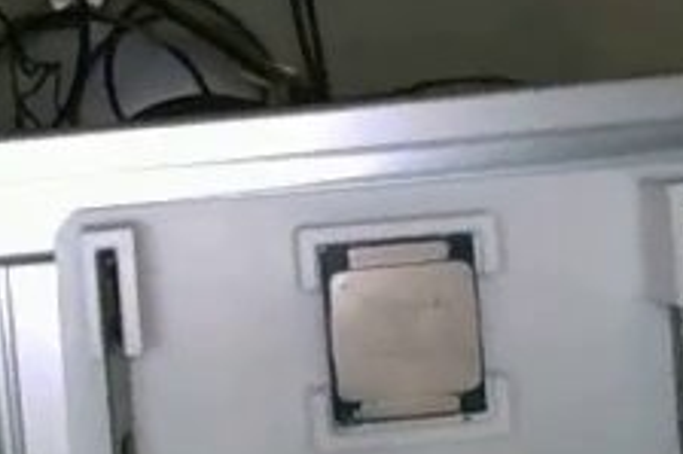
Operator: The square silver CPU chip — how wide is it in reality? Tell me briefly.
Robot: The square silver CPU chip: about 1.7 inches.
